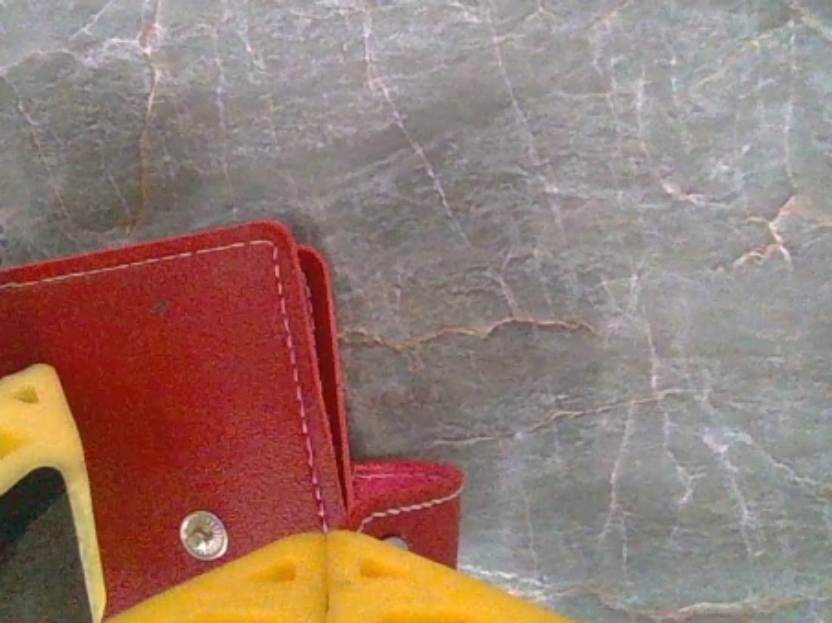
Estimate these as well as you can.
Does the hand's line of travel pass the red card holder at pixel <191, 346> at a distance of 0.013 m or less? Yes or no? no
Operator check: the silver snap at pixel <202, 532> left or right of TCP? left
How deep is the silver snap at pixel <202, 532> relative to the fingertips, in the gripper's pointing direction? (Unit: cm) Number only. 2.8
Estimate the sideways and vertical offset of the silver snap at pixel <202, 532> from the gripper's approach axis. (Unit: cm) 2.3 to the left, then 2.2 down
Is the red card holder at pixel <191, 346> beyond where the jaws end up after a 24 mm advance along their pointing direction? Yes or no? yes
